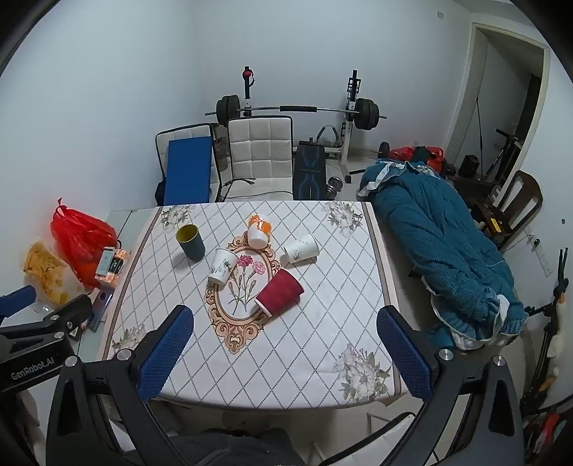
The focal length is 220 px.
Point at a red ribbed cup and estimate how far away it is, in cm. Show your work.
Pixel: (278, 293)
Opposite edges: (266, 310), (295, 278)
Size in pixels = √((295 - 266)² + (310 - 278)²) = 43 px
Real size ≈ 10.5 cm
Distance = focal length × real size / size in pixels = 220 × 10.5 / 43 = 53.7 cm
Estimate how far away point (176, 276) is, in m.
0.628
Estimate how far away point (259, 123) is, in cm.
118.8
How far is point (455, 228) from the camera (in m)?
1.188
